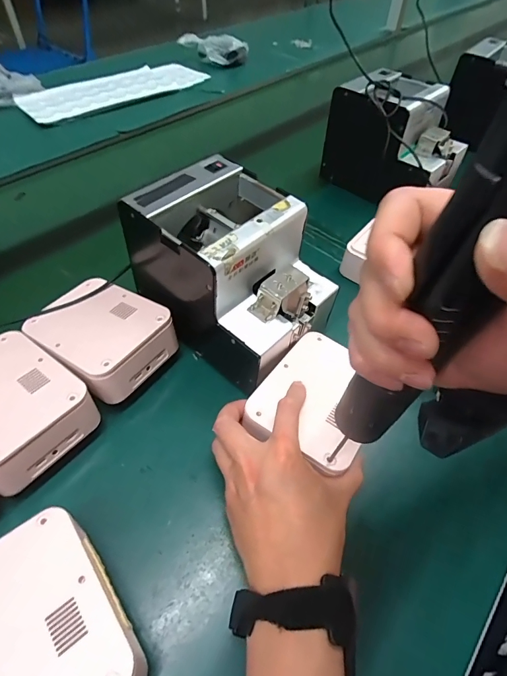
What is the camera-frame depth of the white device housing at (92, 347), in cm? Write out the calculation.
Edges: (62, 296), (153, 374)
Real size parallel to the image plane ≈ 12.5 cm
Size in pixels = √((153 − 62)² + (374 − 296)²) = 120 px
Focal length ≈ 390 px
Depth = focal length × real size / size in pixels = 390 × 12.5 / 120 = 40.6 cm
